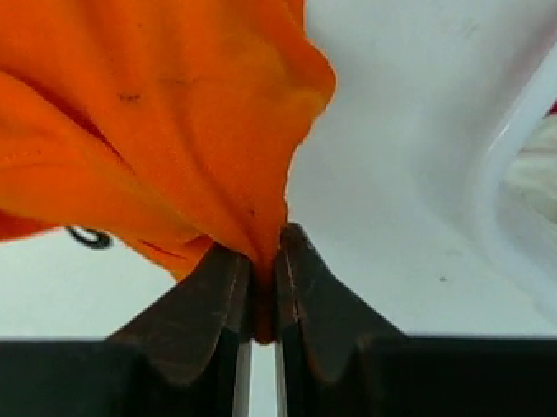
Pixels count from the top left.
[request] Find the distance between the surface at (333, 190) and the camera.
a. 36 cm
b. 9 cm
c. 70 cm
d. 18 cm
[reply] a
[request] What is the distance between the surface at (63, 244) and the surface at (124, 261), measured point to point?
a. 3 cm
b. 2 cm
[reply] a
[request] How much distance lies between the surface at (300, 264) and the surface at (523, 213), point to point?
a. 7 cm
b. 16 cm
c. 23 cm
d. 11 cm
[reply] c
